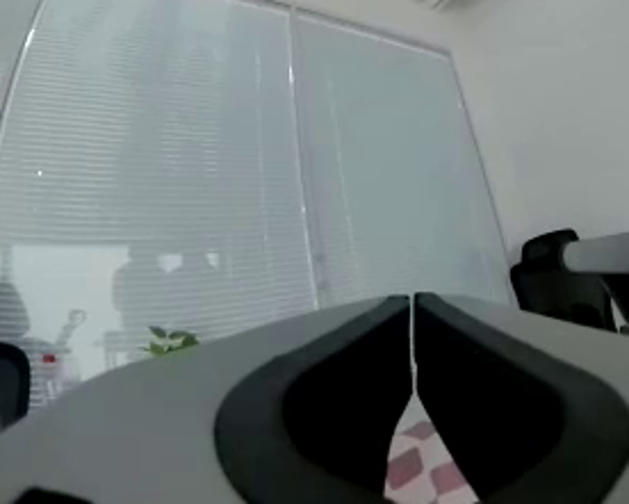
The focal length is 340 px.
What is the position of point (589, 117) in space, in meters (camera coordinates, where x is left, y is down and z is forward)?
(-1.369, -0.607, 1.268)

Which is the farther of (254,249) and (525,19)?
(525,19)

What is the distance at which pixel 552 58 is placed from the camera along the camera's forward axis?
1.375 metres

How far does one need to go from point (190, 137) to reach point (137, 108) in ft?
0.712

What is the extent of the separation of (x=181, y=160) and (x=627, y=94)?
6.532ft

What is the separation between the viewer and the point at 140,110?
115.6cm

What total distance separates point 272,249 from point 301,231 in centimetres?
13.3

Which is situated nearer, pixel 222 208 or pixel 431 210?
pixel 222 208

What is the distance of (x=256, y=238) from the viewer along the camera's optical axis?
1.285 metres

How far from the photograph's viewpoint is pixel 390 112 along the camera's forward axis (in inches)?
61.89

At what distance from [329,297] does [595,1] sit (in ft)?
6.629

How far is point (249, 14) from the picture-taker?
134.5cm

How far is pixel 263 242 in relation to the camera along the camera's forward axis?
4.231 ft

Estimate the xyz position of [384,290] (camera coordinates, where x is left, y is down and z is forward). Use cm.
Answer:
(-27.8, 16.5, 144.0)

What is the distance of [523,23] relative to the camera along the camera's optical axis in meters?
1.496

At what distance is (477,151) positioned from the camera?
1771 millimetres

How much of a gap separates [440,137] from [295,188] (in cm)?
88.6

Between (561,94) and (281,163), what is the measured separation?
4.962ft

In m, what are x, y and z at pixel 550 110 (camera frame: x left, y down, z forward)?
(-1.268, -0.714, 1.454)

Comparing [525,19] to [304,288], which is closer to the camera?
[304,288]

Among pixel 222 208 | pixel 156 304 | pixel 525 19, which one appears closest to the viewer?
pixel 156 304

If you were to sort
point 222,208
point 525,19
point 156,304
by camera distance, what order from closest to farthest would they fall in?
point 156,304 < point 222,208 < point 525,19

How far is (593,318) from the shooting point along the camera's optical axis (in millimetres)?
1336
